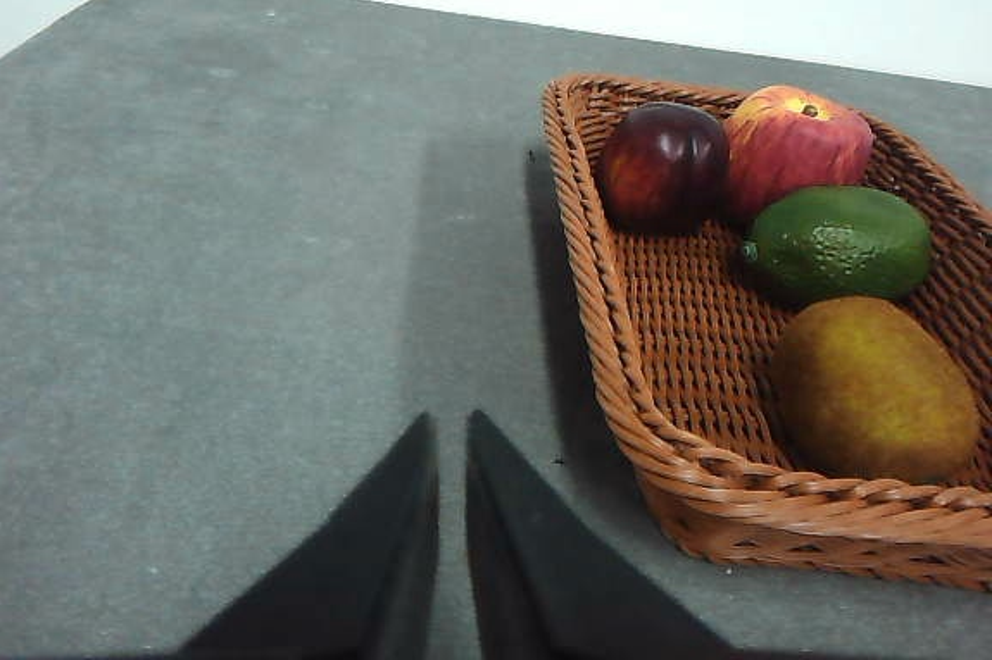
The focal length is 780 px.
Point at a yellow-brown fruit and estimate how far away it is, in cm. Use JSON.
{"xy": [875, 388], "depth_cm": 25.1}
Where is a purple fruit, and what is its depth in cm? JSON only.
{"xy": [665, 166], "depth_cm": 36.6}
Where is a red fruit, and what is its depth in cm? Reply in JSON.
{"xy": [797, 147], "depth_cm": 36.6}
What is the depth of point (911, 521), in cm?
19.5
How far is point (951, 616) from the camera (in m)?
0.241
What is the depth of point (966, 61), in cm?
72.5
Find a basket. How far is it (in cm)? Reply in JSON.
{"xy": [613, 333], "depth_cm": 24.1}
